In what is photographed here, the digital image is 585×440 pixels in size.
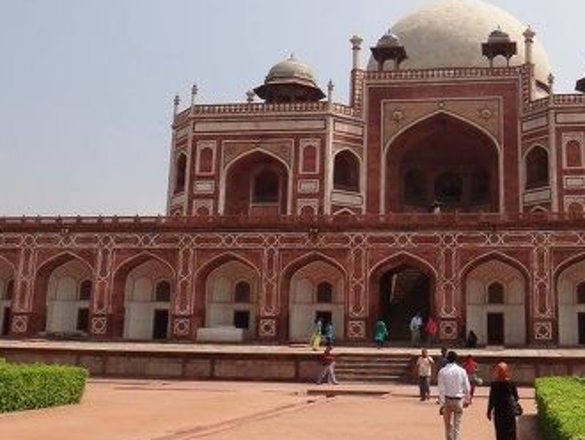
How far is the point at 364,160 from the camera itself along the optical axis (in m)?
35.5

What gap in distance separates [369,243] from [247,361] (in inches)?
324

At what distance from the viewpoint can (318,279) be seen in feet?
95.1

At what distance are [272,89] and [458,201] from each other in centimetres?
996

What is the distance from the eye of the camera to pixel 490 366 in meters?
19.7

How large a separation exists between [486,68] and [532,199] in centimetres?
614

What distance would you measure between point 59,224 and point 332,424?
67.5ft

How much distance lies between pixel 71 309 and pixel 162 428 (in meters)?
20.7

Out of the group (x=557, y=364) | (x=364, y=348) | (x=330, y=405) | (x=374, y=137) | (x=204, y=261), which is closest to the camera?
(x=330, y=405)

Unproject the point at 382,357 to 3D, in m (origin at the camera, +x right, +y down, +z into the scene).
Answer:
(2.26, 3.44, 21.16)

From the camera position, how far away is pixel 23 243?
3092cm

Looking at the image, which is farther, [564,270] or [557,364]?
[564,270]

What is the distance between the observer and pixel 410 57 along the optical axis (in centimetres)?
3980

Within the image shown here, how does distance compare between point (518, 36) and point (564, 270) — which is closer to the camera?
point (564, 270)

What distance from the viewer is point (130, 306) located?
30.3 m

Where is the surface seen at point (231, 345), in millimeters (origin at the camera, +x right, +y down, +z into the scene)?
(-1880, 3935, 27318)

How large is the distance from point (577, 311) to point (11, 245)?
64.5ft

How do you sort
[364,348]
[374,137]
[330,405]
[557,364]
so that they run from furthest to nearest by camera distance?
[374,137]
[364,348]
[557,364]
[330,405]

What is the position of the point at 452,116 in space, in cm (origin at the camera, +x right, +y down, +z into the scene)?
(676, -437, 3472)

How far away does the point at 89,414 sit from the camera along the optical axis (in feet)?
43.8

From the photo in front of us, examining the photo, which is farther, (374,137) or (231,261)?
(374,137)

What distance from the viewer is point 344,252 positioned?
2773 centimetres

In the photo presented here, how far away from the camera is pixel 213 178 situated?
3609 centimetres
